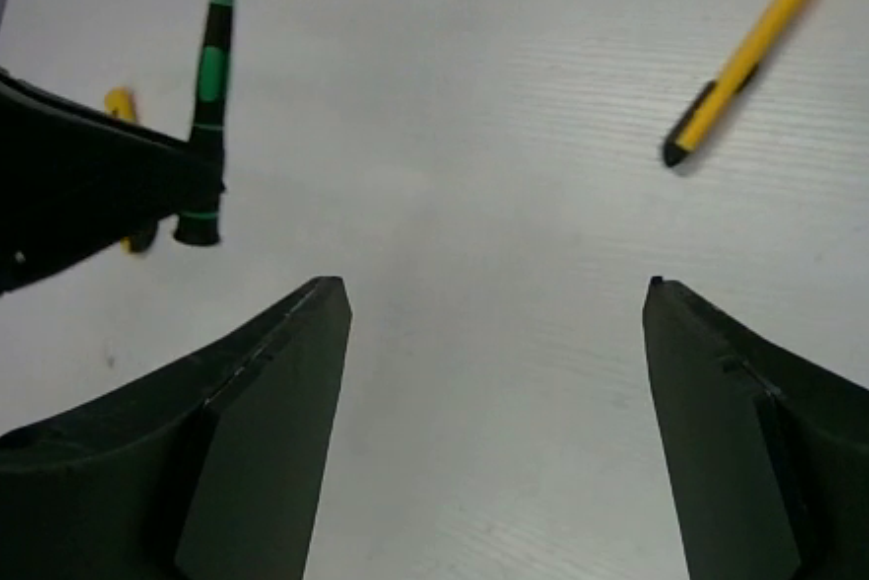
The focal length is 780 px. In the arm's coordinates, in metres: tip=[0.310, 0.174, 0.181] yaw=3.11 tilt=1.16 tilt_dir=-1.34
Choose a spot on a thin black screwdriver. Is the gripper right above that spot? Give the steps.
Thin black screwdriver: at (198, 223)
Where the gripper would land: (746, 331)
Gap right in the picture: about -0.176 m
Gap up in the picture: about 0.041 m
Picture right, in the arm's axes = (cos(yaw), sin(yaw)) = (cos(3.11), sin(3.11)) = (-1.000, 0.032)
Picture up, in the arm's axes = (-sin(yaw), cos(yaw)) = (-0.032, -1.000)
Move = gap right * picture right + gap up * picture up = -0.176 * (-1.000, 0.032) + 0.041 * (-0.032, -1.000) = (0.175, -0.047) m
Goal = tip + move = (0.310, 0.174) + (0.175, -0.047) = (0.485, 0.127) m
Distance to move = sqrt(0.175^2 + (-0.047)^2) = 0.181 m
Lined up (within 0.02 m)? 0.181 >= 0.02, so no
